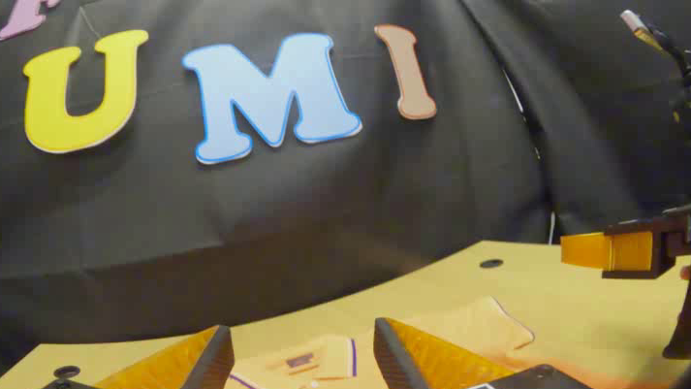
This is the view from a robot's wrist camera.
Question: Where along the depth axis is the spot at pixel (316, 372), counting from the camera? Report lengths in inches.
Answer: 12.7 in

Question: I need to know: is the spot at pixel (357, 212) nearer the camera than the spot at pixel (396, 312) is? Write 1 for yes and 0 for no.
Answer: 0

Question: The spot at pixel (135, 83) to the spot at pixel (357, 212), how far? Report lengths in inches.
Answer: 23.7 in

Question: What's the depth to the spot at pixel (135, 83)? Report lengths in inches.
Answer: 20.7 in

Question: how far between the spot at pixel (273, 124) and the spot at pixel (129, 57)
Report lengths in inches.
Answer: 16.0 in

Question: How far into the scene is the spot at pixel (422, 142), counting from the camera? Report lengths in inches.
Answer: 30.6 in

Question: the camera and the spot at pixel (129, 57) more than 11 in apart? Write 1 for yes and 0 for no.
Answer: 1

